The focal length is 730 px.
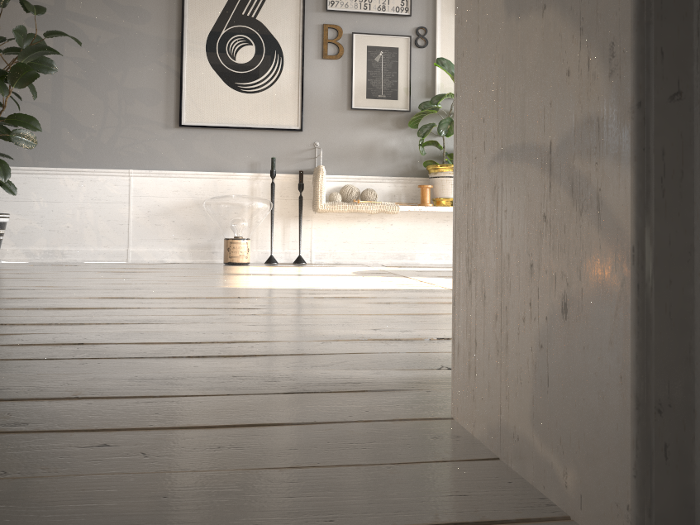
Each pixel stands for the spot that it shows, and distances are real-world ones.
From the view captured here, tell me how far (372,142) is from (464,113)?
414 cm

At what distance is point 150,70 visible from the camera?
185 inches

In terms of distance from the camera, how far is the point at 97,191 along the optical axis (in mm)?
4686

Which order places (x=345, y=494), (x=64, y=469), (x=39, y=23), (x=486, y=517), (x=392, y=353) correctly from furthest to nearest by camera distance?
1. (x=39, y=23)
2. (x=392, y=353)
3. (x=64, y=469)
4. (x=345, y=494)
5. (x=486, y=517)

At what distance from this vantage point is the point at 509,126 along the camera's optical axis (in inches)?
28.7

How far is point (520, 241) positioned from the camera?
0.71 meters

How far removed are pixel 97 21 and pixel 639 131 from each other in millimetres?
4753

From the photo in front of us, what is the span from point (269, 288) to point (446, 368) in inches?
66.3

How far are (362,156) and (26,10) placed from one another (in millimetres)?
2255

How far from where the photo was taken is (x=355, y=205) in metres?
4.64

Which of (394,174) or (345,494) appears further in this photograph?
(394,174)

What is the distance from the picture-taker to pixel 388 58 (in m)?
4.93

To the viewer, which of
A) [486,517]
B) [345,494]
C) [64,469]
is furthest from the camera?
[64,469]

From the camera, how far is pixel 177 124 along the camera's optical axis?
15.6 ft

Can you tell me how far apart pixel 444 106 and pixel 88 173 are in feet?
7.94

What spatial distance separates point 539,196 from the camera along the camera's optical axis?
2.17ft

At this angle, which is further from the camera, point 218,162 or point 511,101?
point 218,162

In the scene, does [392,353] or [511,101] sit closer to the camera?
[511,101]

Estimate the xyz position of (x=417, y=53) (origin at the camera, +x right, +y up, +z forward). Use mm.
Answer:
(472, 1452, 4982)

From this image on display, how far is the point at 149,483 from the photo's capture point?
68 cm

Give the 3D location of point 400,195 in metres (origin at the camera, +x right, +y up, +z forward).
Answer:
(0.35, 0.46, 5.01)

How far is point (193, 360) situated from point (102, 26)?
398 cm

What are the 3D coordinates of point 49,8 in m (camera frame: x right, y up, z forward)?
(-1.93, 1.62, 4.58)
